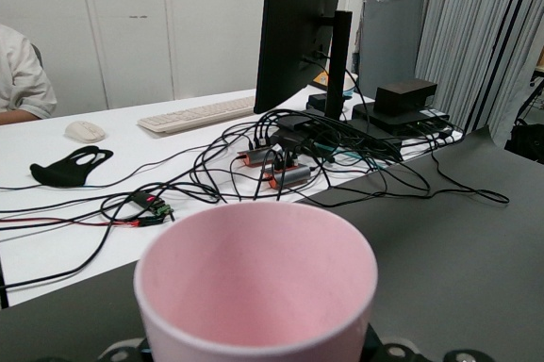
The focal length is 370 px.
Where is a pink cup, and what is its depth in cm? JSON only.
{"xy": [255, 291], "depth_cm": 15.4}
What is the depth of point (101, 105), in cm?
205.0
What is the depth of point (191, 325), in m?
0.139
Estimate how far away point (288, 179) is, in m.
0.778
